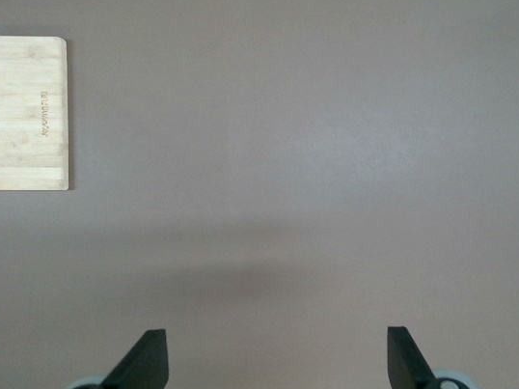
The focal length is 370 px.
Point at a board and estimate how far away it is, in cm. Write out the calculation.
Position in the image: (28, 65)
Opposite edges: (29, 37), (29, 189)
Span in the image = 189 − 37 = 152 px
Actual span ≈ 23.6 cm
Distance from the camera = focal length × actual span ÷ span in the image = 370 × 23.6 ÷ 152 = 57.4 cm
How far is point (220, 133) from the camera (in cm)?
59.5
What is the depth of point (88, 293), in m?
0.606
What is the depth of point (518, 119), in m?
0.594
